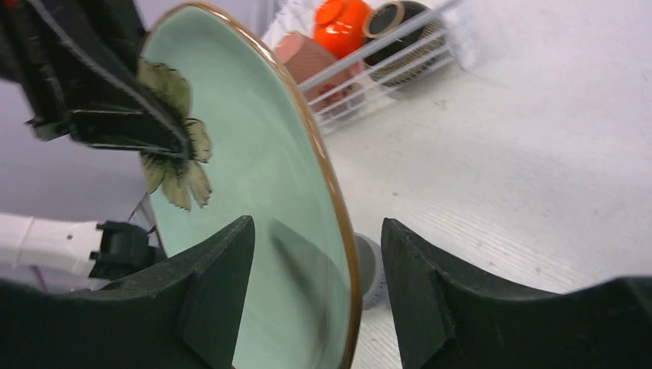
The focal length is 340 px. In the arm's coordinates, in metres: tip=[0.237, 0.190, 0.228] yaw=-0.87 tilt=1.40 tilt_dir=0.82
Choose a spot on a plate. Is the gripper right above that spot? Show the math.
Plate: pixel (257, 173)
Spot straight below the gripper: (316, 224)
Offset right in the picture ≈ -0.017 m
Offset up in the picture ≈ 0.022 m
Picture right, in the arm's axes = (cos(yaw), sin(yaw)) = (cos(-0.87), sin(-0.87)) = (0.645, -0.764)
Picture up, in the arm's axes = (-sin(yaw), cos(yaw)) = (0.764, 0.645)
Move = offset right × picture right + offset up × picture up = -0.017 × (0.645, -0.764) + 0.022 × (0.764, 0.645) = (0.006, 0.027) m
Goal = tip + move = (0.237, 0.190) + (0.006, 0.027) = (0.243, 0.217) m
Length of the move = √(0.006² + 0.027²) = 0.028 m
Lined up (within 0.02 m)? 0.028 ≥ 0.02, so no
